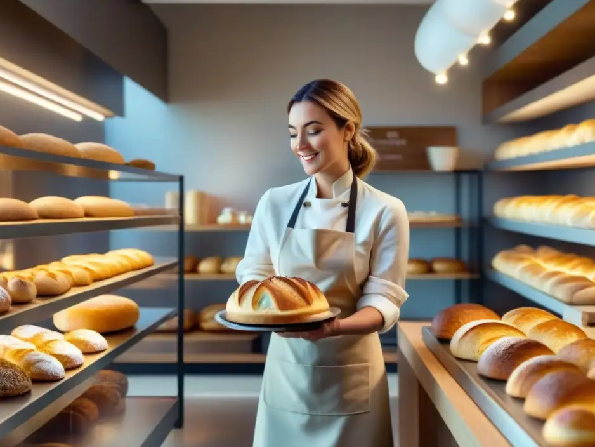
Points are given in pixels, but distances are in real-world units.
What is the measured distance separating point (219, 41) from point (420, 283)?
2.39 meters

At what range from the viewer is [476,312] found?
1.86m

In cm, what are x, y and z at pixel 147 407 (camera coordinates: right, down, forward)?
(-75, 91, 321)

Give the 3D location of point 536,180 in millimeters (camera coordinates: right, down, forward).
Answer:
(1820, -330, 4884)

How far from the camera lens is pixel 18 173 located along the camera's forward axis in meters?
3.09

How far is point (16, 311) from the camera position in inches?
67.7

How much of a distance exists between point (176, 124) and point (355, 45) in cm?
149

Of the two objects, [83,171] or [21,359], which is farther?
[83,171]

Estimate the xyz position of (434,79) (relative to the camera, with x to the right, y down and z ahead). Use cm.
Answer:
(104, -109, 487)

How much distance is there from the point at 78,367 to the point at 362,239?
105 centimetres

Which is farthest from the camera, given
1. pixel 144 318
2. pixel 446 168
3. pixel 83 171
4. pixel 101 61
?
pixel 446 168

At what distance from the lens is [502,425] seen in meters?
1.18

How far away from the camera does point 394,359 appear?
443cm

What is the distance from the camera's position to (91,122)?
4.38 meters

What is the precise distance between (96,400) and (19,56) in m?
1.54

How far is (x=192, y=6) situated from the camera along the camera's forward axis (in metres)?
4.89

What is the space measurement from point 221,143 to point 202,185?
1.15 ft

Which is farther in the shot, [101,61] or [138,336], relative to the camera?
[101,61]

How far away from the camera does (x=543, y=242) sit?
470 cm

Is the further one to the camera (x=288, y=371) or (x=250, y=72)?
(x=250, y=72)

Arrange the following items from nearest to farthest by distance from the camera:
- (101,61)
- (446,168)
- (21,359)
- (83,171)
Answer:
(21,359), (83,171), (101,61), (446,168)

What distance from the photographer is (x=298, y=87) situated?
4885 mm

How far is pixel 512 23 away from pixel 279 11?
5.66ft
